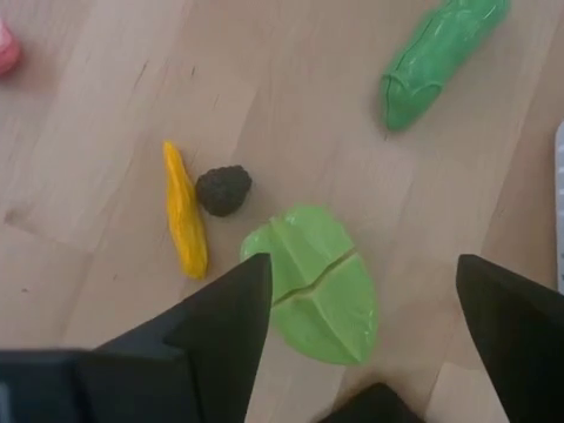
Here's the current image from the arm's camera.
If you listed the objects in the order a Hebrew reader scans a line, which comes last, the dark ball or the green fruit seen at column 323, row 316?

the dark ball

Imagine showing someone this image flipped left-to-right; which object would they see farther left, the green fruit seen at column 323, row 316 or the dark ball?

the green fruit

